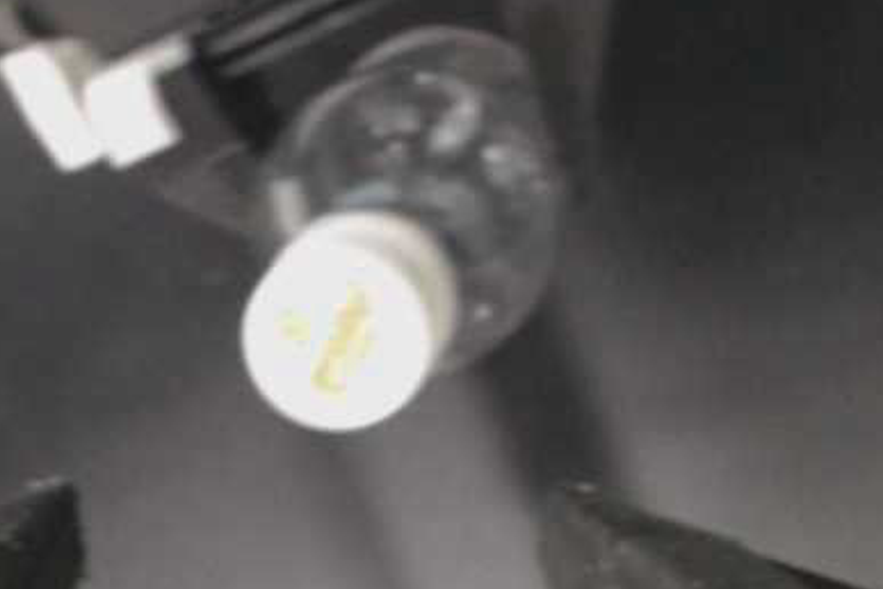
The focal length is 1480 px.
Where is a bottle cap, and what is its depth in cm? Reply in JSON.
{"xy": [352, 307], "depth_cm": 23.6}
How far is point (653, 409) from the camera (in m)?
0.431
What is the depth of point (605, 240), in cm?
41.7
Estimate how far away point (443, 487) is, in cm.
45.4
